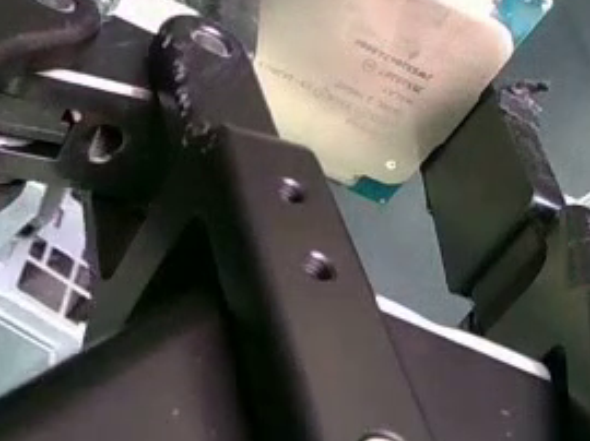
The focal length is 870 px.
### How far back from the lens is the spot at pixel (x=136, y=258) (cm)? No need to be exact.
around 10 centimetres

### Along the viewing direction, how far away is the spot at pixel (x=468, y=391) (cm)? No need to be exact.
around 9 centimetres

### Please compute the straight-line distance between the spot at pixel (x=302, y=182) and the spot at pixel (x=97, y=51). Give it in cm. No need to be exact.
around 4 centimetres

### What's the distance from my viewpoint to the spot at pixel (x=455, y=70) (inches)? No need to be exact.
around 6 inches

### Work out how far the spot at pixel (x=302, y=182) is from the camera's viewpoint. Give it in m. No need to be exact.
around 0.09 metres

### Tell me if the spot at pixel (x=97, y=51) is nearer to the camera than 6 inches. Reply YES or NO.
YES

